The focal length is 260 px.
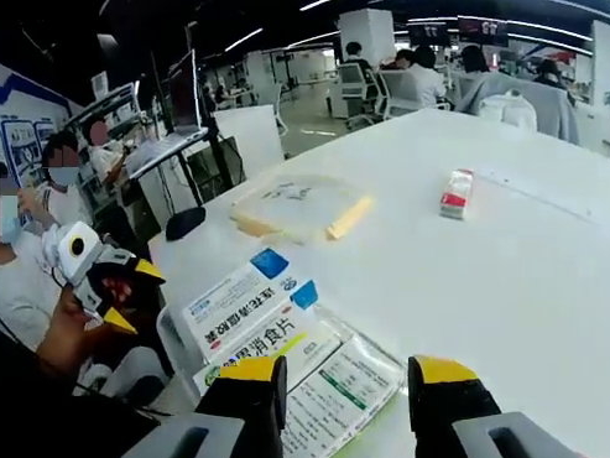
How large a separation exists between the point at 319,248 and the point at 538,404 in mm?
328

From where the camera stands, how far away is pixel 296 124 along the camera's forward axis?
4.244 m

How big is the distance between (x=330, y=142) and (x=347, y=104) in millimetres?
3205

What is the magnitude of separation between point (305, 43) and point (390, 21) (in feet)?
5.992

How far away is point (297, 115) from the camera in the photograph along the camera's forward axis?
4.526 m

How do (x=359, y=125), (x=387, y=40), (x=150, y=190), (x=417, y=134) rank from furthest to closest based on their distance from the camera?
(x=387, y=40), (x=359, y=125), (x=150, y=190), (x=417, y=134)

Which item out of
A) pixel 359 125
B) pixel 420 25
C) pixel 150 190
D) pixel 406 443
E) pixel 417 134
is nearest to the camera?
pixel 406 443

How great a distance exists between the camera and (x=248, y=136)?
1.919m

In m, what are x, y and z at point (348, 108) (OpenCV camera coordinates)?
(0.579, -1.773, 3.515)

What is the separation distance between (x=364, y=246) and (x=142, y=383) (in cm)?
45.8

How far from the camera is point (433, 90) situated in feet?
6.191

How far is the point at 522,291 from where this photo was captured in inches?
8.51

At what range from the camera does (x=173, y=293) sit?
35.9 cm

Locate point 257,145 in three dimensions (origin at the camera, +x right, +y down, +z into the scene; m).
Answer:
(-0.389, -0.664, 2.005)

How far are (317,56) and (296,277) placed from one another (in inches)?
228.75

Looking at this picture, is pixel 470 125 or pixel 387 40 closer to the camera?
pixel 470 125

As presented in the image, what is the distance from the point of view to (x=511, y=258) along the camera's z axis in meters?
0.259

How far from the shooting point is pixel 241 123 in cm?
183.6

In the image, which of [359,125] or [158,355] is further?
[359,125]

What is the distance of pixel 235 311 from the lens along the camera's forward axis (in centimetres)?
22.7

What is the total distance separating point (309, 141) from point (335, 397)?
11.304ft

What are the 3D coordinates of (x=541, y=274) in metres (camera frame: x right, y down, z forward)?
(0.290, 0.054, 0.223)

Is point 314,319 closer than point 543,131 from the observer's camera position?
Yes
